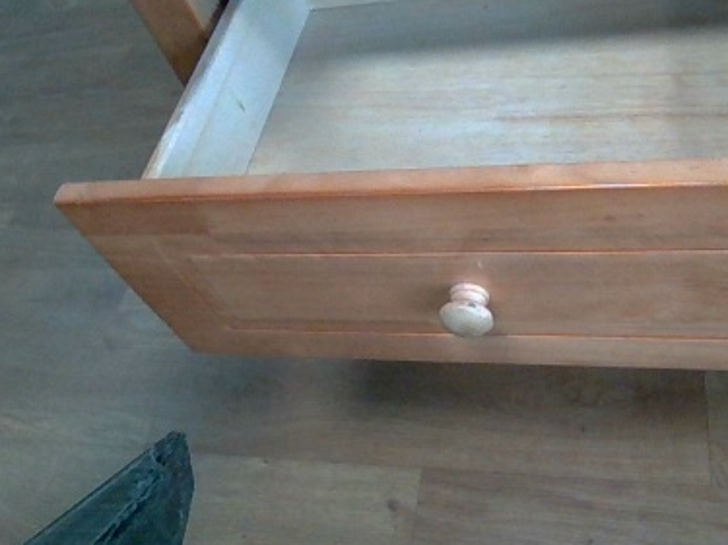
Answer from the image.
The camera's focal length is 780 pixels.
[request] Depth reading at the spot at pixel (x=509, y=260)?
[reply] 33.0 centimetres, roughly.
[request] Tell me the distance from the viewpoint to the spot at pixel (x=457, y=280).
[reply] Close to 35.2 centimetres.
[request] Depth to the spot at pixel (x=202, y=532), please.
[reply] 70.8 centimetres.
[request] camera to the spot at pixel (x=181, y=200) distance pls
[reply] I'd estimate 34.6 centimetres.
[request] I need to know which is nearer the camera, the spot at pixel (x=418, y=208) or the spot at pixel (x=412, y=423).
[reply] The spot at pixel (x=418, y=208) is in front.
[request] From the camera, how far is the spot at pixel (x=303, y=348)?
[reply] The depth is 44.2 centimetres.
